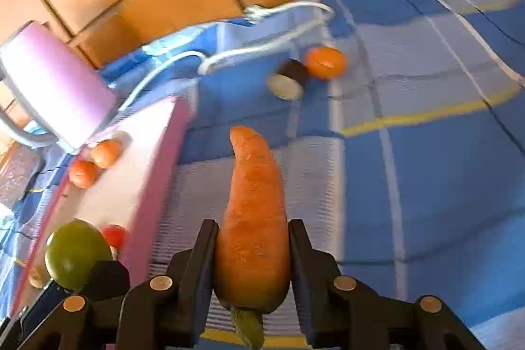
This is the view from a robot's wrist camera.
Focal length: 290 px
Could a parallel gripper set to 4.6 cm close around the carrot? True or false?
Answer:
True
Which object has the greater depth, the green tomato or the orange?
Answer:
The orange
Let me check the distance from the green tomato seen at (x=75, y=259) to the orange seen at (x=323, y=61). Measure in cm.
Answer:
Roughly 25.7 cm
what depth is the carrot at
Measure in cm.
Answer:
Roughly 10.6 cm
